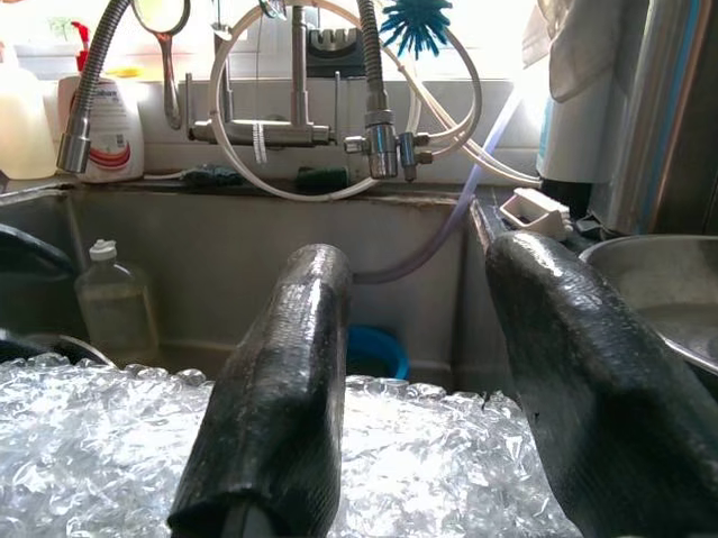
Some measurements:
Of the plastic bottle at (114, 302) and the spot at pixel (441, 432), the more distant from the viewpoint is the plastic bottle at (114, 302).
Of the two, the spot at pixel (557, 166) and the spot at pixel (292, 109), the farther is the spot at pixel (292, 109).
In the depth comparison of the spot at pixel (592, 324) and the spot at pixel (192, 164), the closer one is the spot at pixel (592, 324).
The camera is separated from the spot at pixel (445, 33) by 35.7 centimetres.
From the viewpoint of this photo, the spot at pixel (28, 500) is 9.4 centimetres away.
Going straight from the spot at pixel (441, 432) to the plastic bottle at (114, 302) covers 54.3 centimetres.
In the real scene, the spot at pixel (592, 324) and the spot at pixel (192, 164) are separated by 61.5 centimetres, point to point.
